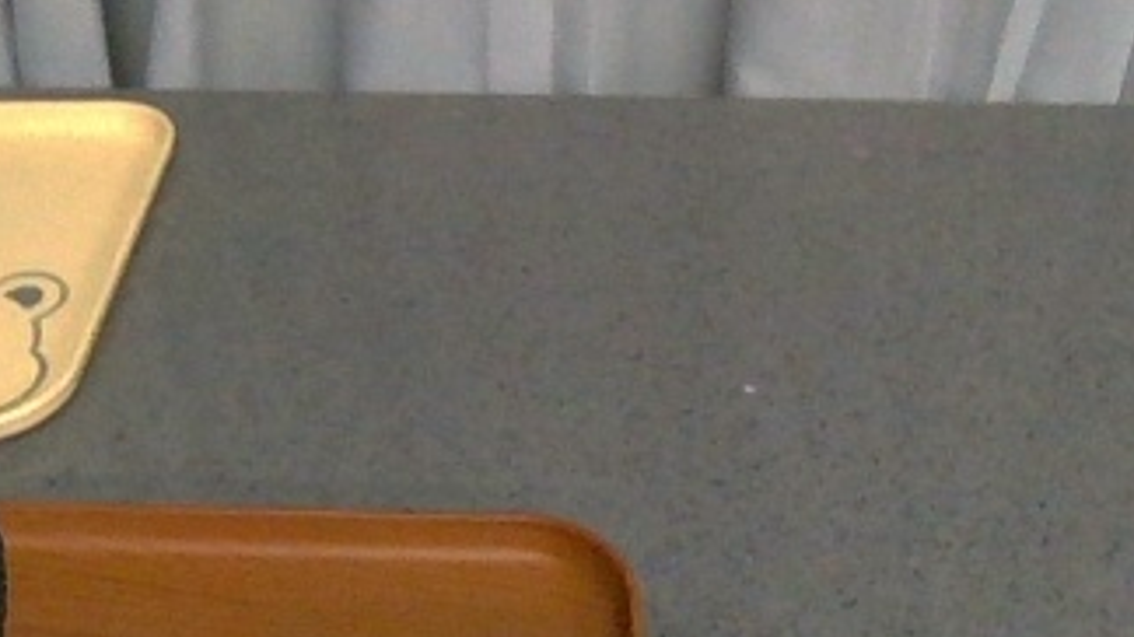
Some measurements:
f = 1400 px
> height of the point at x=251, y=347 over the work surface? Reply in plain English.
It's 0 mm up.
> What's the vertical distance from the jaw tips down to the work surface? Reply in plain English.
The tips are 244 mm up.
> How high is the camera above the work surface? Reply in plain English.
The camera is at 318 mm.
